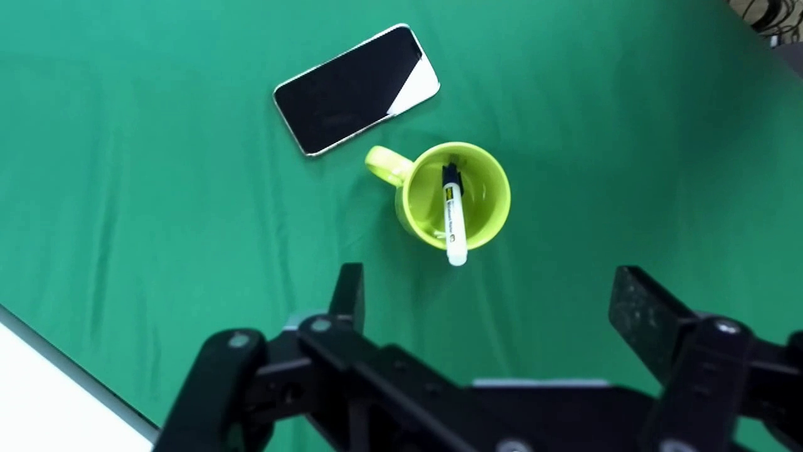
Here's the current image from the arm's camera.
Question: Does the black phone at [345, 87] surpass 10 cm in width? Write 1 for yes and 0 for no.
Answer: 0

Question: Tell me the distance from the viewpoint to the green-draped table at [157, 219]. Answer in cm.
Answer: 42.4 cm.

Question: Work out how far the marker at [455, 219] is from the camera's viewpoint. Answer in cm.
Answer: 36.3 cm.

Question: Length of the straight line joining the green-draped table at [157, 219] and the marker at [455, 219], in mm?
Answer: 274 mm.

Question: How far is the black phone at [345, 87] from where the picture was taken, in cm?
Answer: 43.5 cm.

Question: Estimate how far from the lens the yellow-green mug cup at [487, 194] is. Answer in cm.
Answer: 40.7 cm.

